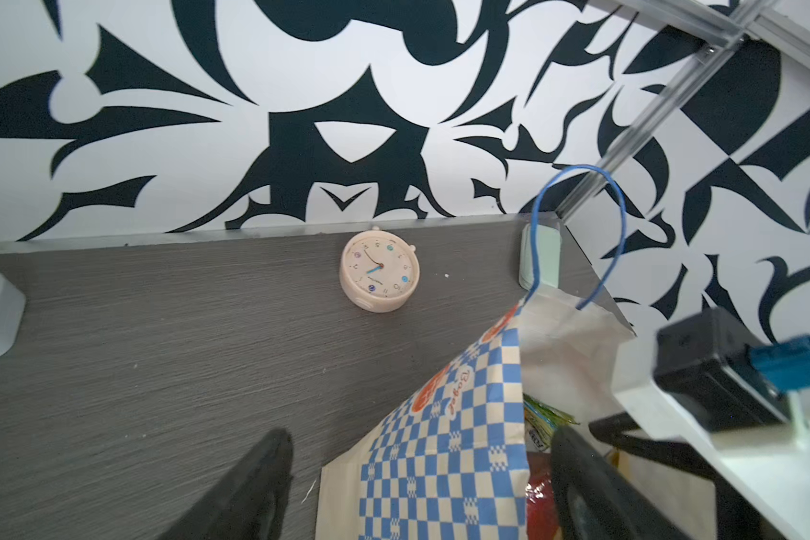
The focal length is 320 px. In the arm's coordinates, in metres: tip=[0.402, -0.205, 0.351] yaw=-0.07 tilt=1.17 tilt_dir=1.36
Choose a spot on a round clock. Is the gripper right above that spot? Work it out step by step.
Round clock: at (379, 265)
Spot straight below the gripper: (312, 517)
Error right in the image ≈ 0.040 m
Error up in the image ≈ 0.297 m
Image right, in the arm's axes = (cos(yaw), sin(yaw)) = (cos(-0.07), sin(-0.07)) = (0.998, -0.070)
Image up, in the arm's axes = (-sin(yaw), cos(yaw)) = (0.070, 0.998)
Move = error right × image right + error up × image up = 0.040 × (0.998, -0.070) + 0.297 × (0.070, 0.998) = (0.061, 0.294) m
Goal = tip + move = (0.402, -0.205) + (0.061, 0.294) = (0.463, 0.089) m
Length of the move = √(0.061² + 0.294²) = 0.300 m
Lined up (within 0.02 m)? 0.300 ≥ 0.02, so no
